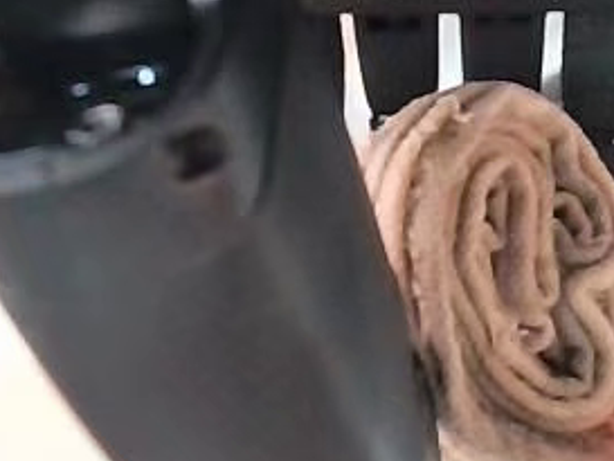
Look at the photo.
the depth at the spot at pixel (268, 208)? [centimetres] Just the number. 6.7
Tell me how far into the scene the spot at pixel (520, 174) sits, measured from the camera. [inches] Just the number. 3.5
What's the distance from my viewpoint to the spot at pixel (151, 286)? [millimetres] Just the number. 70
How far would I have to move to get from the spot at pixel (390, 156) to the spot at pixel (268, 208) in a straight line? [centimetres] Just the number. 3.2
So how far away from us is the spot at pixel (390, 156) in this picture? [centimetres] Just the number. 9.4
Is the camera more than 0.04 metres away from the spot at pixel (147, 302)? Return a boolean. true
